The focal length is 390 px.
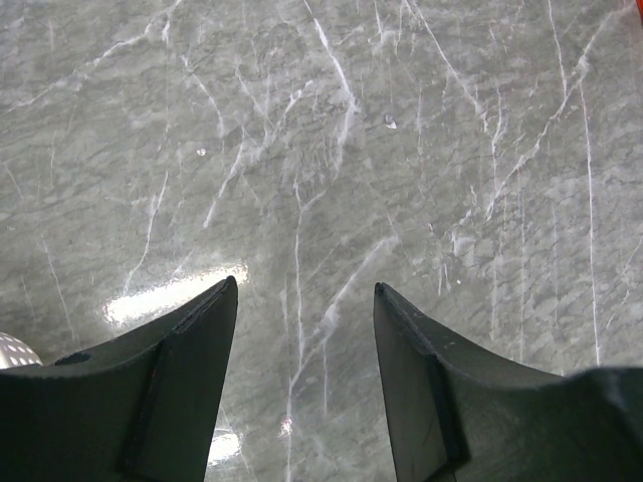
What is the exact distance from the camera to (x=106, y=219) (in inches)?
12.62

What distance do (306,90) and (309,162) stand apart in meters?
0.070

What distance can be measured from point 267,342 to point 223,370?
199 mm

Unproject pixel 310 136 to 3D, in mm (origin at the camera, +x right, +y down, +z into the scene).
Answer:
(-8, -98, 358)

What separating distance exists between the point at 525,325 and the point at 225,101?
1.120ft

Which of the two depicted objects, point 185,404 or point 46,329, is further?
point 46,329

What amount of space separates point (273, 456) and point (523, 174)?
344 millimetres

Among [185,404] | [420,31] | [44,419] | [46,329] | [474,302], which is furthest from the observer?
[420,31]

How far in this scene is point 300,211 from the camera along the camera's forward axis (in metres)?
0.346

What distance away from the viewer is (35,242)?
310 mm

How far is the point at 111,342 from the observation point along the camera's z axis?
0.086 m

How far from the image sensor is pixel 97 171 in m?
0.326

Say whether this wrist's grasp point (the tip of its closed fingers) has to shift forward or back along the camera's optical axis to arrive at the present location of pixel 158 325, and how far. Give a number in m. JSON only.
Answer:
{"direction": "back", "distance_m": 0.051}

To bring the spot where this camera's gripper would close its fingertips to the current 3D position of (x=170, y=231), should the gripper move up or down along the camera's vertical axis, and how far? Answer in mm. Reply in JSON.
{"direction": "up", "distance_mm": 28}

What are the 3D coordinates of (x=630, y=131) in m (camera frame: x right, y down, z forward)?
(0.329, -0.119, 0.412)

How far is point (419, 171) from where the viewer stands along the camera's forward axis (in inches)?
14.51

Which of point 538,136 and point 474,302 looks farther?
point 538,136

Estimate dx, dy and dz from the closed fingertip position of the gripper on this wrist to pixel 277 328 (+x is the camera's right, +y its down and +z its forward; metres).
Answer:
(-0.029, 0.053, 0.177)

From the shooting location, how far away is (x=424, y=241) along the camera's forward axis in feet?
1.174

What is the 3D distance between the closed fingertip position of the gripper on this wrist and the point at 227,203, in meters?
0.209

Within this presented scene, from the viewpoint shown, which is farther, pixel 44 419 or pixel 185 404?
pixel 185 404

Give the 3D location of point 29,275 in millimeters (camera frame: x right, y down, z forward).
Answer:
(-228, 25, 305)

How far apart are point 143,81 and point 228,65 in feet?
0.250

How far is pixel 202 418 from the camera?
0.109 m

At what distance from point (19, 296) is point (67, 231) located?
0.198 feet

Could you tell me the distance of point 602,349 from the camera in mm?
367

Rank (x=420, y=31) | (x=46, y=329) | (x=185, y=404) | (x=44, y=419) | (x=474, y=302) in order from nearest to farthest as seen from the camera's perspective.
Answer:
1. (x=44, y=419)
2. (x=185, y=404)
3. (x=46, y=329)
4. (x=474, y=302)
5. (x=420, y=31)
